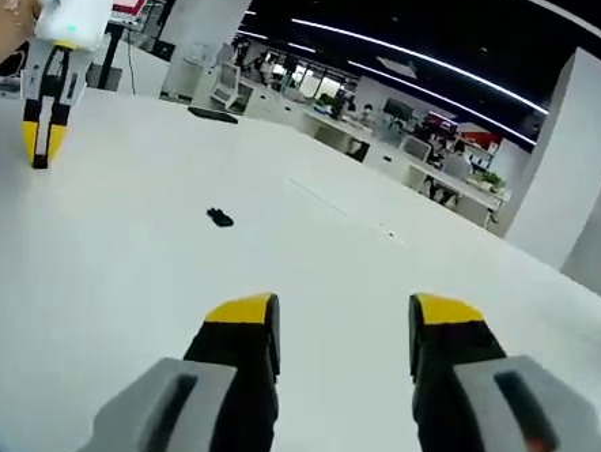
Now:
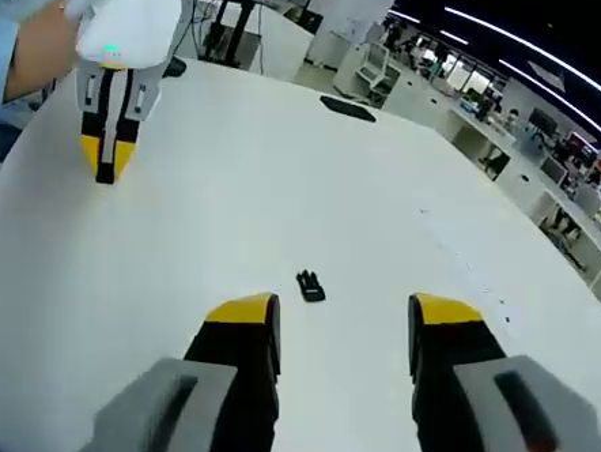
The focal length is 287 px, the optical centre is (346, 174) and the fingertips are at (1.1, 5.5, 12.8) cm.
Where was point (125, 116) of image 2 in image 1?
[59, 101]
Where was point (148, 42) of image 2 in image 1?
[95, 25]
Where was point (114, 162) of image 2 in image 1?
[48, 148]
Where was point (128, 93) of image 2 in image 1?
[63, 80]
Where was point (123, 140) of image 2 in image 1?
[57, 124]
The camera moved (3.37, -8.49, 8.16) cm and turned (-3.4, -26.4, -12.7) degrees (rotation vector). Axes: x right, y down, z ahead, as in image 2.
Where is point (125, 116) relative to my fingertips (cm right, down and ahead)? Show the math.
Same point in image 1: (59, 101)
Lens distortion: too large to triangulate
Estimated depth: about 19.4 cm
Right of the camera: about -19.4 cm
Down from the camera: about -5.1 cm
Offset = (right, down, depth) - fingertips = (-19.4, -5.1, 19.4) - (1.1, 5.5, 12.8) = (-20.5, -10.6, 6.6) cm
Between the fingers? no
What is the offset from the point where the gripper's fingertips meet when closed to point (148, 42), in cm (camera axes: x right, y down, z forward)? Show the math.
Same point in image 1: (95, 25)
Lens distortion: too large to triangulate
Estimated depth: about 13.8 cm
Right of the camera: about -12.7 cm
Down from the camera: about -8.5 cm
Offset = (right, down, depth) - fingertips = (-12.7, -8.5, 13.8) - (1.1, 5.5, 12.8) = (-13.8, -14.0, 1.0) cm
Between the fingers? no
